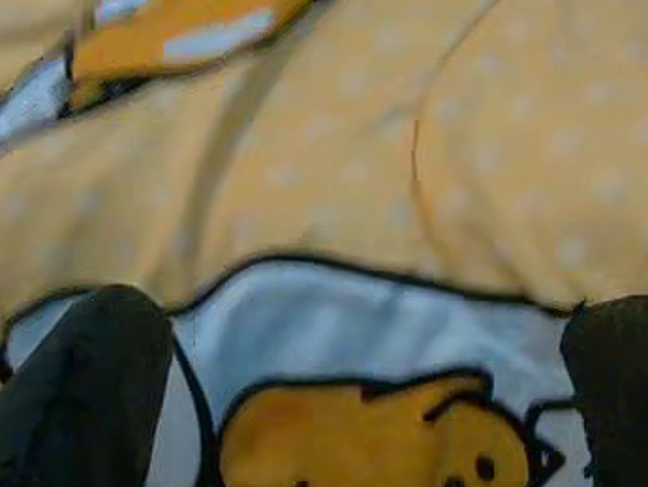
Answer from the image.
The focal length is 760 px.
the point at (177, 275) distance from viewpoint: 30.9 centimetres
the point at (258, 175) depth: 31.5 centimetres
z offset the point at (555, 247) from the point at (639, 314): 19.2 centimetres
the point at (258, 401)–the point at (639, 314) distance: 24.1 centimetres
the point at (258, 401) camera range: 31.6 centimetres
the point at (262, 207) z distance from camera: 31.1 centimetres
